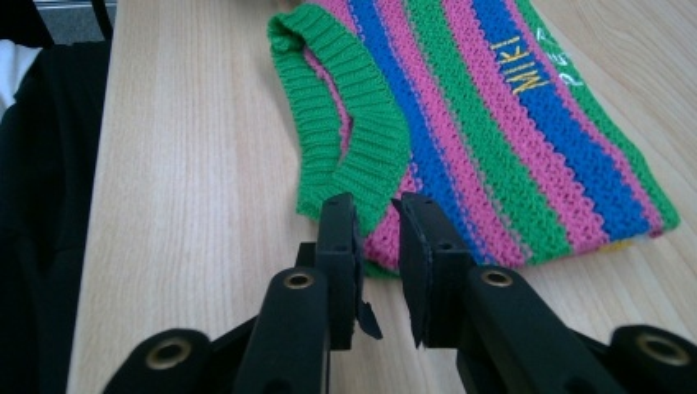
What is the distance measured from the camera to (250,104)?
16.7 cm

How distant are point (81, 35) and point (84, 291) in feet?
3.966

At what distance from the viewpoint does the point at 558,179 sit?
0.131 m

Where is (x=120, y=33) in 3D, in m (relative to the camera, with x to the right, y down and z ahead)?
(-0.118, -0.085, 0.185)

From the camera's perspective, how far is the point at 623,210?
122 mm

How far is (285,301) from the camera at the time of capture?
2.50 inches

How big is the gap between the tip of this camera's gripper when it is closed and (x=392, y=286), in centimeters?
2.9

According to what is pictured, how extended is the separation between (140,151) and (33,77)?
0.519ft

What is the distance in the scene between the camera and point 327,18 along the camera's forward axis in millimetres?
172

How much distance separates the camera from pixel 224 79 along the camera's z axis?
17.3 cm

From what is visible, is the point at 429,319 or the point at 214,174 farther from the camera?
the point at 214,174

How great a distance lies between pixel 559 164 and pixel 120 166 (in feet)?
0.574

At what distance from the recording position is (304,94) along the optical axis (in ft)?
0.529

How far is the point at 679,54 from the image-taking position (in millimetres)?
204

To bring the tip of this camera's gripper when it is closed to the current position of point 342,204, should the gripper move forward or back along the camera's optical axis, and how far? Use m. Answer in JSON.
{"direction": "back", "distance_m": 0.018}

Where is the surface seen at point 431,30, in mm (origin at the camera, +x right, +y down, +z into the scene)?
(40, -80, 171)

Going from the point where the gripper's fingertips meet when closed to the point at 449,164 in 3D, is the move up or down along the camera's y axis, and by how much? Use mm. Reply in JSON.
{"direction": "up", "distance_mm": 19}

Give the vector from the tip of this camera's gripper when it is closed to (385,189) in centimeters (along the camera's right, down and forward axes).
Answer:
(0.4, -0.9, 1.0)

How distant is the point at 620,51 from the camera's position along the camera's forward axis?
203 millimetres

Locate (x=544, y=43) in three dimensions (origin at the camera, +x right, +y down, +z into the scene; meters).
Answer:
(0.090, -0.070, 0.162)

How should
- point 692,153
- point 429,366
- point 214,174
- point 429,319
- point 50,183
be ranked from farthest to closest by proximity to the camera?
point 50,183 > point 692,153 > point 214,174 > point 429,366 > point 429,319

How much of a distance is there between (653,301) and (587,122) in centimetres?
7.3

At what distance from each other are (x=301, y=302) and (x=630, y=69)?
0.755 feet

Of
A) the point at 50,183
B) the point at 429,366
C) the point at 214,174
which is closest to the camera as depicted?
the point at 429,366

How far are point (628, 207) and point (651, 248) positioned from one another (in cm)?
3.9

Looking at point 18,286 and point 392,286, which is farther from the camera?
point 18,286

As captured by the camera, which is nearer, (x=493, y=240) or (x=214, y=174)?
(x=493, y=240)
